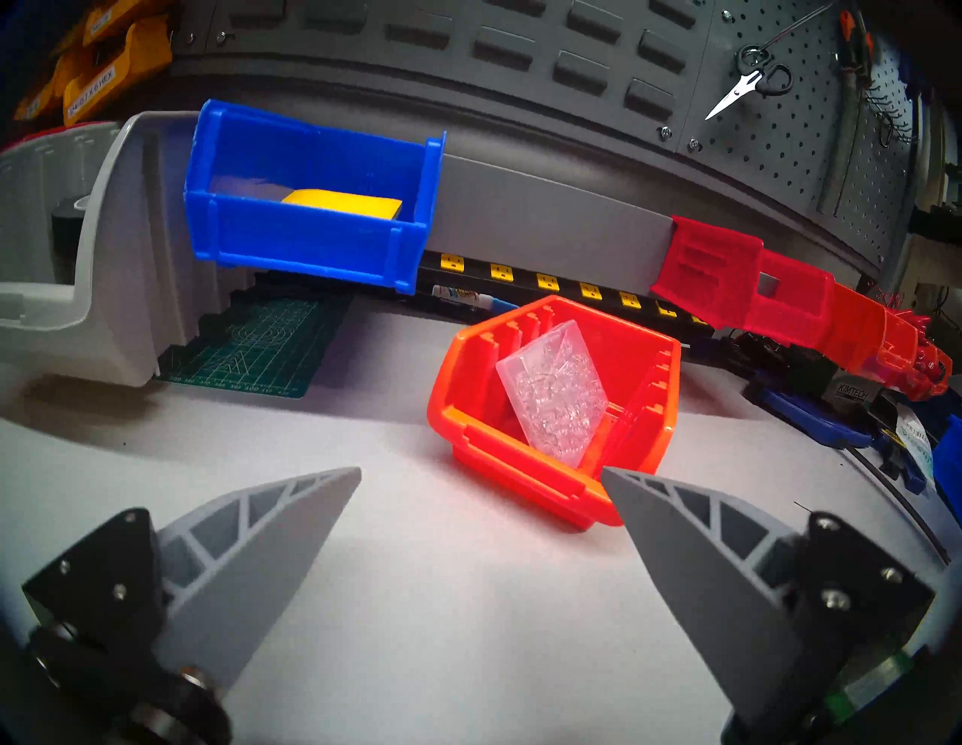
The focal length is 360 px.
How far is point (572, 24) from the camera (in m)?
0.268
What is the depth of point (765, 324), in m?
0.257
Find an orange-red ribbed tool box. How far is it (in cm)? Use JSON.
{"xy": [516, 464], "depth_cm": 16.7}
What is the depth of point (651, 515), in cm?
8.5
